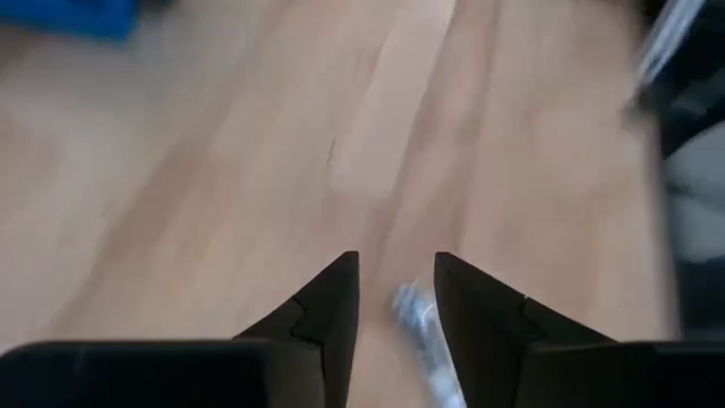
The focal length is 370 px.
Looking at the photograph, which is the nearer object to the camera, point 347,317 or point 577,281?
point 347,317

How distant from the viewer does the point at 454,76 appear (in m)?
0.31

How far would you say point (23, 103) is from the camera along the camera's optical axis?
0.712 feet

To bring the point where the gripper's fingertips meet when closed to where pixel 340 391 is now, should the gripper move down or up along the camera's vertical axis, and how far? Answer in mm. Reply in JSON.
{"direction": "down", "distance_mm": 20}

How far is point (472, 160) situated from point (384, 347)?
0.492ft

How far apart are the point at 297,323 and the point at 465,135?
247mm

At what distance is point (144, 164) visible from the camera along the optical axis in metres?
0.22

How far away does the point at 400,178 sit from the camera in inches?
9.92

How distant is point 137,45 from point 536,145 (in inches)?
12.05

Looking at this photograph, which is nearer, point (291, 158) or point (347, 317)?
point (347, 317)

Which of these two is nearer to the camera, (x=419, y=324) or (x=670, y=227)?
(x=419, y=324)

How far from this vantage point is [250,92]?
0.841 feet

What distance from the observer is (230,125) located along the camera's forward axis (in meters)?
0.24

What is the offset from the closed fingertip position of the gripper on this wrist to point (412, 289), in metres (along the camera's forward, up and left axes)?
(0.110, -0.030, -0.018)

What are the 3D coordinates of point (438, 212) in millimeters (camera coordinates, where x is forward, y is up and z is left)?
(247, -4, -49)

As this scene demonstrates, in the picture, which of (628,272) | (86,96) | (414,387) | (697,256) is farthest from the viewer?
(697,256)

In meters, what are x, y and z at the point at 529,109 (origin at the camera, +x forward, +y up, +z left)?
(0.312, 0.084, -0.140)

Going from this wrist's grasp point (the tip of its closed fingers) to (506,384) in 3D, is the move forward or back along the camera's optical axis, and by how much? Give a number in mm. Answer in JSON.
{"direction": "back", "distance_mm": 47}

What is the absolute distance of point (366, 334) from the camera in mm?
203

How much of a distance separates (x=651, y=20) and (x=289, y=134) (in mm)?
432

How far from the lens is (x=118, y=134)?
0.22m

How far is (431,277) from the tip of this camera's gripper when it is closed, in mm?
122

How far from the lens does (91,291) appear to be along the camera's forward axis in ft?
0.60

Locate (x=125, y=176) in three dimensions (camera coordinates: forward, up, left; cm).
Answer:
(21.1, 1.8, 14.0)

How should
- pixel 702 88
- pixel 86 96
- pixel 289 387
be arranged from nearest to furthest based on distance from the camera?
1. pixel 289 387
2. pixel 86 96
3. pixel 702 88

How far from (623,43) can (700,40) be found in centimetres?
14.1

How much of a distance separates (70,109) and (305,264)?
173 millimetres
